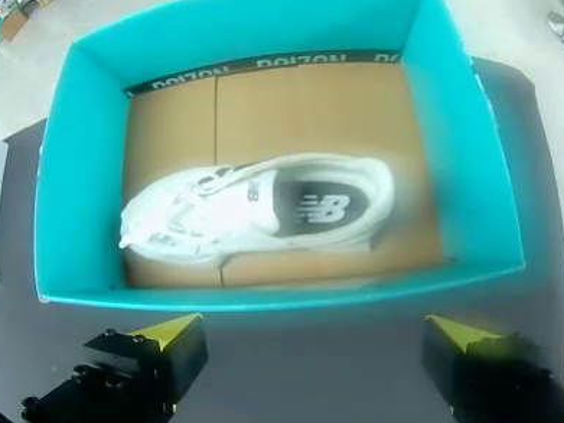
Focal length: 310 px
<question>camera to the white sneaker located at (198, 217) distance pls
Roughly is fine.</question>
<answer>About 25 centimetres from the camera.</answer>
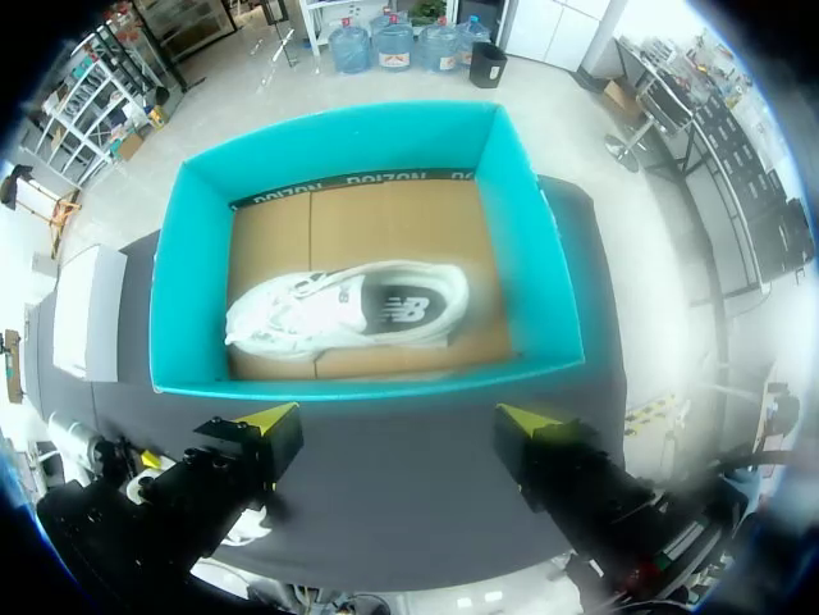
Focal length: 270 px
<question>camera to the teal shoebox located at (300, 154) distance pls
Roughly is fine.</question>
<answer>About 28 centimetres from the camera.</answer>
